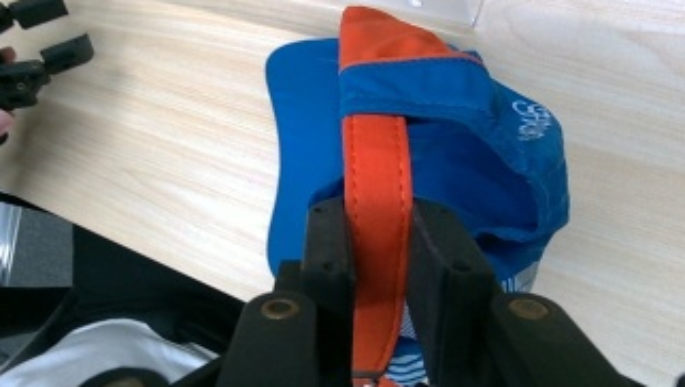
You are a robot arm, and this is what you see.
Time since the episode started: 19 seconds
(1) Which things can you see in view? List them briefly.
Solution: cap, table, black gripper fingers
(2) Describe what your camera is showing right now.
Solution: A black gripper is at the orange strap of a blue and orange cap on a pale wood-grain table, with another dark gripper-like device at the upper left.
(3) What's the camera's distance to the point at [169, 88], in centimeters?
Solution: The point at [169, 88] sits about 39.1 cm away.
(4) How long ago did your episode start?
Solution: The episode started 19 seconds ago.
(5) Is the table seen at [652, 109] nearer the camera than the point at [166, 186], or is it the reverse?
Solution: It looks like the table seen at [652, 109] is nearer.
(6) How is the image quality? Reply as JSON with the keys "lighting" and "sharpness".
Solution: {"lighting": "bright", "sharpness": "slightly soft"}
